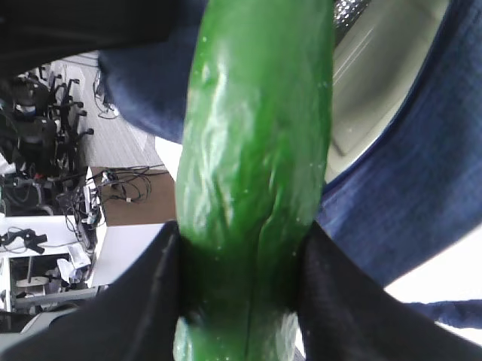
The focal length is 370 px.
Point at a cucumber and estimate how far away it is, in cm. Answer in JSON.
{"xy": [257, 139], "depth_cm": 8.7}
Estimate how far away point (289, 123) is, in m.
0.088
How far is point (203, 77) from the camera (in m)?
0.090
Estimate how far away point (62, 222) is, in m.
1.613
